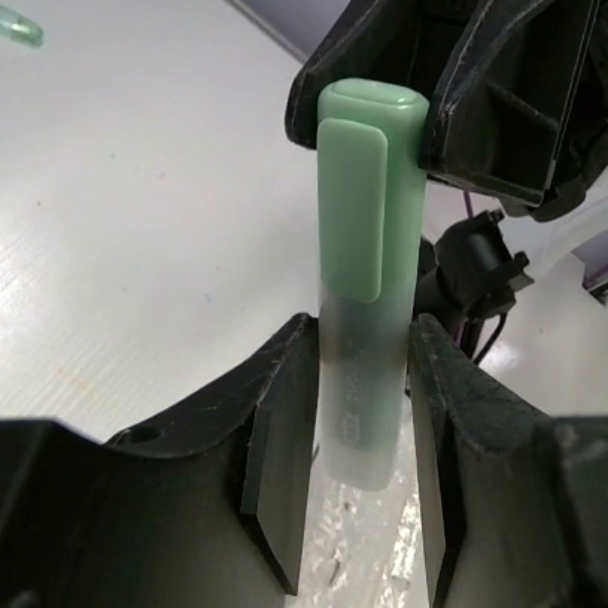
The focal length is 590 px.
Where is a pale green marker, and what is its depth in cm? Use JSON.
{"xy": [371, 182], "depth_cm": 11.2}
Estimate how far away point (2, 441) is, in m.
0.034
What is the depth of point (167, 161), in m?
0.533
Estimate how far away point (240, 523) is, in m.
0.069
